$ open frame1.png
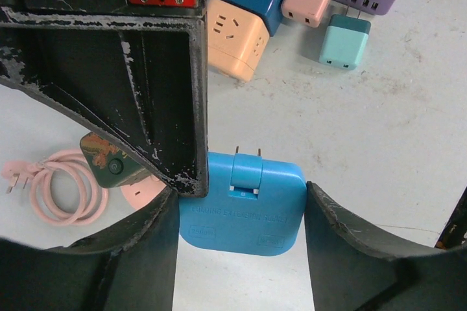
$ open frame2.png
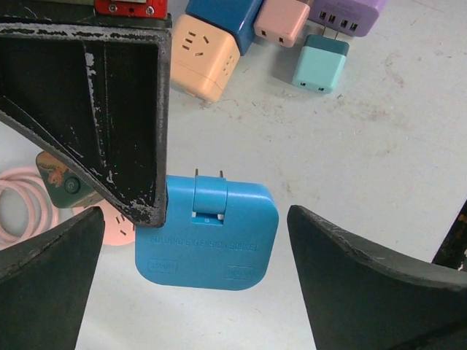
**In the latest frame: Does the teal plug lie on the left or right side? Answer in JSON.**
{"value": "right"}

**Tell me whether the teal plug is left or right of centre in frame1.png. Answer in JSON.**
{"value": "right"}

